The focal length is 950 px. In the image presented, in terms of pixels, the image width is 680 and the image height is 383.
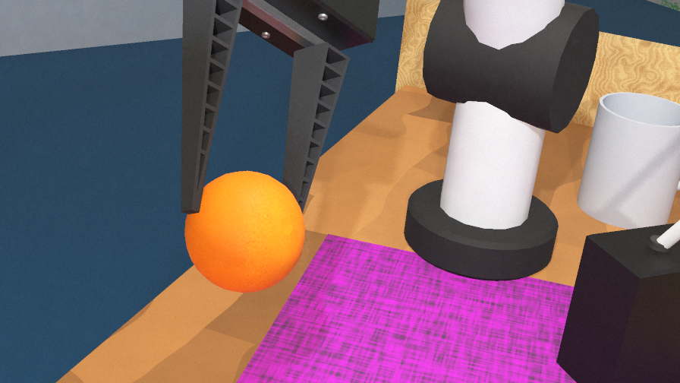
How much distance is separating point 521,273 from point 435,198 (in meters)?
0.099

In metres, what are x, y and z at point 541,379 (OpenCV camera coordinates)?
(0.138, 0.129, 0.650)

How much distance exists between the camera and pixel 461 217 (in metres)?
0.773

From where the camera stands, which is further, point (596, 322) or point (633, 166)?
point (633, 166)

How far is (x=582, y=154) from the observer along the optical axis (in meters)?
1.024

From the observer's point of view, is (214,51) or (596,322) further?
(596,322)

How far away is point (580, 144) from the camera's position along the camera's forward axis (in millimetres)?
1052

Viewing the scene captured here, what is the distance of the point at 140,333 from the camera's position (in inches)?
25.74

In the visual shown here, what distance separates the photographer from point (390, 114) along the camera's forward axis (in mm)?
1078

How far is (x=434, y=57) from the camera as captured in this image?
725mm

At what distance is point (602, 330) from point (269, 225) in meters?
0.273

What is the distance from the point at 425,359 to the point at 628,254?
0.512ft

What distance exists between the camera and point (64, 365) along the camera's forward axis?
5.355ft

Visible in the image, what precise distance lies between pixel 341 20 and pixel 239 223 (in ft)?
0.462

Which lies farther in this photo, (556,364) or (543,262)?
(543,262)

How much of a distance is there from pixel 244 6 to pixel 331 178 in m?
0.415

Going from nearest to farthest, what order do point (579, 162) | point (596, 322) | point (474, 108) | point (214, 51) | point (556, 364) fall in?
point (214, 51)
point (596, 322)
point (556, 364)
point (474, 108)
point (579, 162)

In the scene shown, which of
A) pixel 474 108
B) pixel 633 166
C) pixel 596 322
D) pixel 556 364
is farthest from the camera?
pixel 633 166

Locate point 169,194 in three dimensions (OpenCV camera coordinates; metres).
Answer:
(-0.404, 0.008, 2.248)

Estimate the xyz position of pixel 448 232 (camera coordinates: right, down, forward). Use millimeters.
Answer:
(87, 32, 756)

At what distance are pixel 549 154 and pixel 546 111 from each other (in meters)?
0.329

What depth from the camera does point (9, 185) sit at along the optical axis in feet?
7.266

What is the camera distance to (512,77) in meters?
0.695
